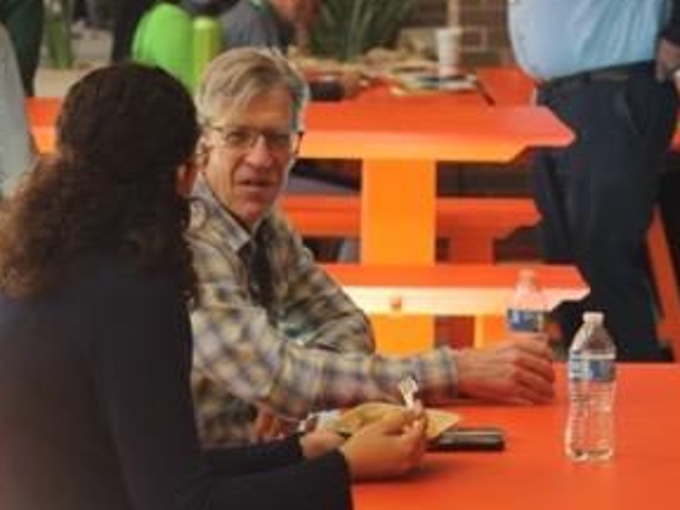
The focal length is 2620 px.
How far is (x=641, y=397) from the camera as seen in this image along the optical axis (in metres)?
3.91

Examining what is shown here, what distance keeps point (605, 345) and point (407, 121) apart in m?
2.74

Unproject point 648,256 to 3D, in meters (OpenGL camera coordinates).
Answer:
(0.97, 0.00, -8.21)

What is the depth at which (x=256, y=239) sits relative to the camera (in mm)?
4149

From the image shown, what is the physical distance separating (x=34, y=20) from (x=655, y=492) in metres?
4.68

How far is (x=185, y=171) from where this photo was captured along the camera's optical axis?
3.42 metres

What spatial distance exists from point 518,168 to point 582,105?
322 cm

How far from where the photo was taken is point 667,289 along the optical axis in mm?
7851

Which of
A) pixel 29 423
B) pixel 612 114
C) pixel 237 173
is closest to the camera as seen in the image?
pixel 29 423

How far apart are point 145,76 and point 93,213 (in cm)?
23

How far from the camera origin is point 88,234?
3.27m

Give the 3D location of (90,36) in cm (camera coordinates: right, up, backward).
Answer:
(-235, 206, -2479)

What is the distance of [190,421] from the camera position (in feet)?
10.4

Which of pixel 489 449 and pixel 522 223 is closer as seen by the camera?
pixel 489 449

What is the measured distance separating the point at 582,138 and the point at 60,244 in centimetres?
383

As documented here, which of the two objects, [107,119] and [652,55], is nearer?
[107,119]

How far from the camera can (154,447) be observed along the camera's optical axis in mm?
3147

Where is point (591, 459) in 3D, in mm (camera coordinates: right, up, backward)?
(330, -268, -3430)

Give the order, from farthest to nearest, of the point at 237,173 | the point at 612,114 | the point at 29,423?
the point at 612,114 → the point at 237,173 → the point at 29,423

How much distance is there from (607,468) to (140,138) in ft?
2.41

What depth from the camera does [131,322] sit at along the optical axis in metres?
3.17

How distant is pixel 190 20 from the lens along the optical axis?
7.58 metres

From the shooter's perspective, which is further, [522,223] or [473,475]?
[522,223]
